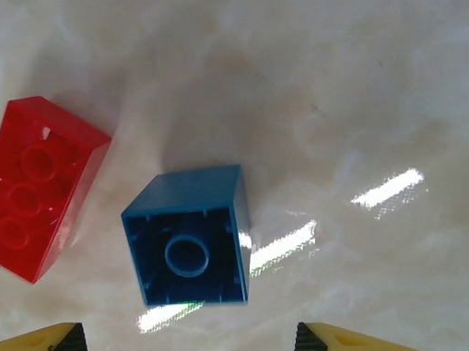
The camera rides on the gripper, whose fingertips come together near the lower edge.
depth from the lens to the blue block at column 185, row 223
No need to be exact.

about 106 mm

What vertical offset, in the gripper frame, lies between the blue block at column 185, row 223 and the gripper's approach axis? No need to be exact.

21 mm up

